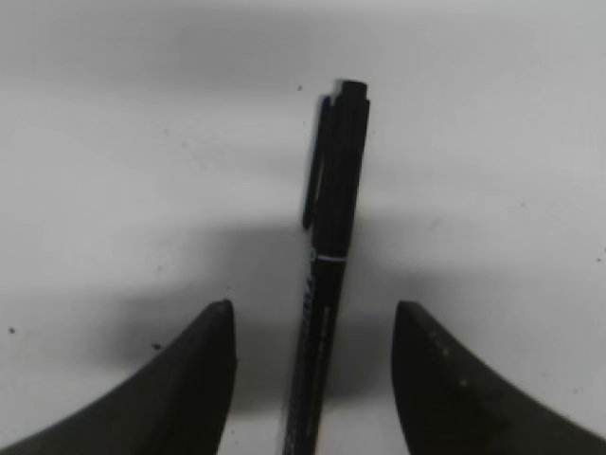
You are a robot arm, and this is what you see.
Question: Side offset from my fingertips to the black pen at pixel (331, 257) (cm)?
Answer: Right by 0.5 cm

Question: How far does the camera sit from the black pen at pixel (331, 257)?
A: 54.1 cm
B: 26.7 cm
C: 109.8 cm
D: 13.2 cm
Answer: D

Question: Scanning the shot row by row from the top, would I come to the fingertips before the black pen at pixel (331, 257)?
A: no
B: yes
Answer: A

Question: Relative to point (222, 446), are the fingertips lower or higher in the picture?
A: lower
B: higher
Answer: B

